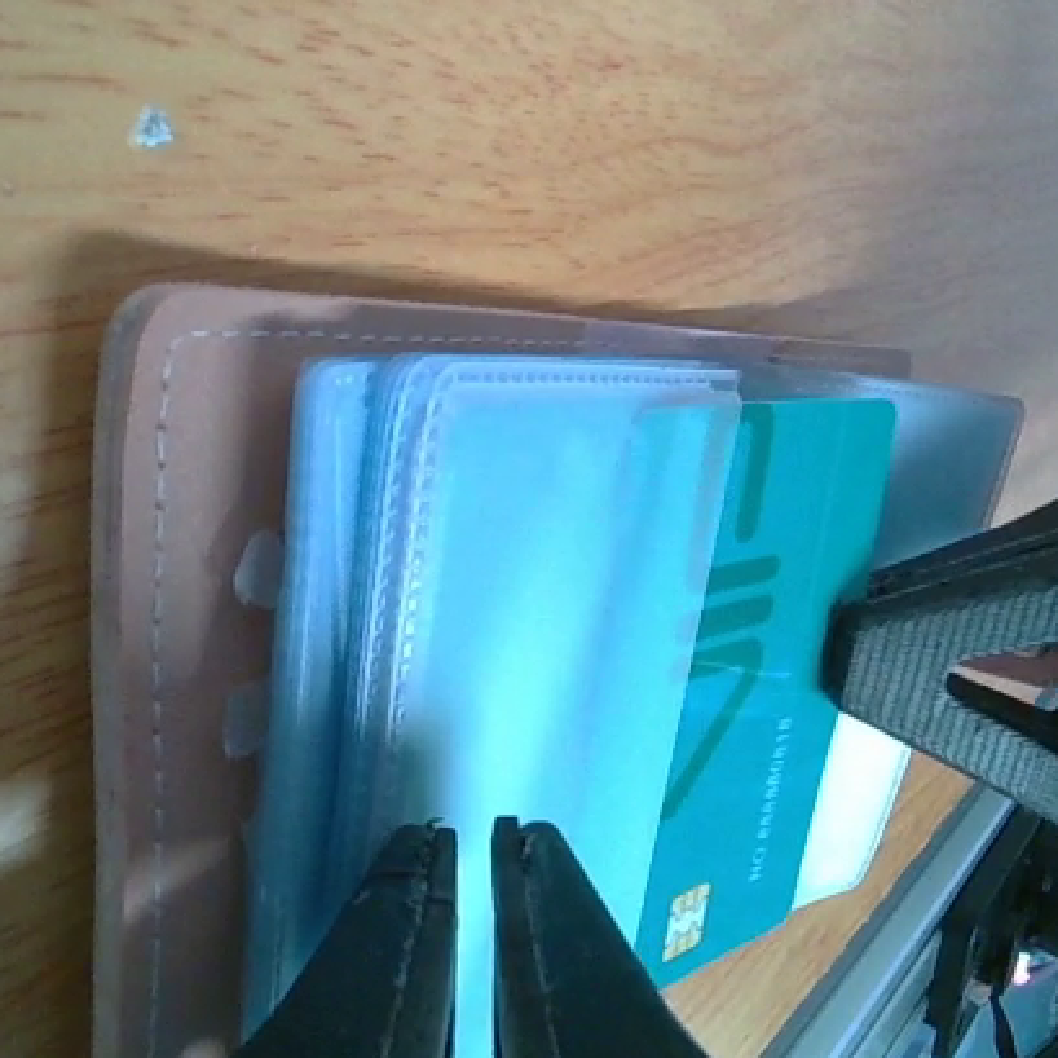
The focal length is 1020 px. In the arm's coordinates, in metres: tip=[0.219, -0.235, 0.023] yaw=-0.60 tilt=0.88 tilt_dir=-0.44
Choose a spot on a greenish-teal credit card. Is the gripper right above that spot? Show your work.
Greenish-teal credit card: pixel (774, 658)
Spot straight below the gripper: (448, 864)
Error right in the picture ≈ 0.059 m
Error up in the picture ≈ 0.002 m
Picture right, in the arm's axes = (cos(yaw), sin(yaw)) = (cos(-0.60), sin(-0.60)) = (0.825, -0.565)
Picture up, in the arm's axes = (-sin(yaw), cos(yaw)) = (0.565, 0.825)
Move = error right × picture right + error up × picture up = 0.059 × (0.825, -0.565) + 0.002 × (0.565, 0.825) = (0.050, -0.032) m
New position = tip + move = (0.219, -0.235) + (0.050, -0.032) = (0.269, -0.267) m
Distance to move = √(0.050² + (-0.032)²) = 0.059 m
Lined up (within 0.02 m)? 0.059 ≥ 0.02, so no
